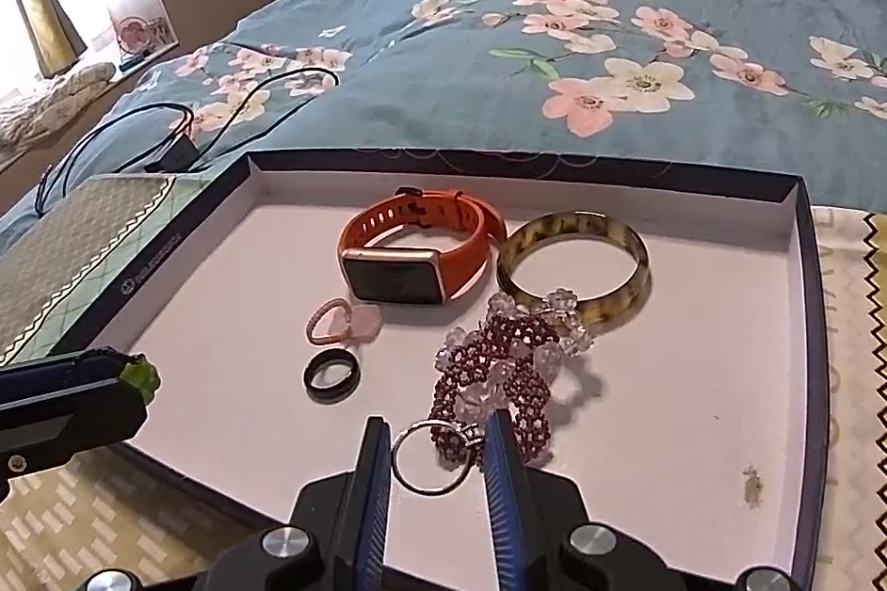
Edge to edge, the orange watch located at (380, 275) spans 3 inches.
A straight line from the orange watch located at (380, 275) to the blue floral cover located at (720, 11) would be 28 inches long.
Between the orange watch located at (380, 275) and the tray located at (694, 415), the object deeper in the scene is the orange watch.
